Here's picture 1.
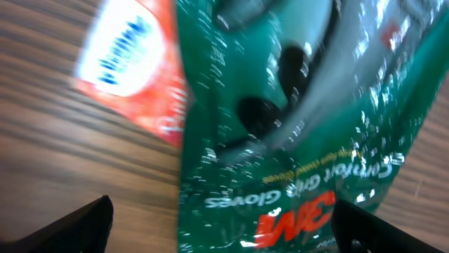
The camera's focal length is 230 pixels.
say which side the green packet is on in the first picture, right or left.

right

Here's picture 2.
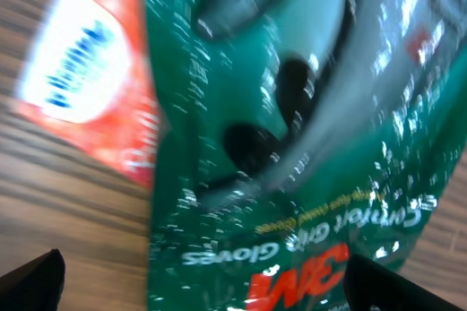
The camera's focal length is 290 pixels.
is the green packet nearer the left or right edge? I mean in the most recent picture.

right

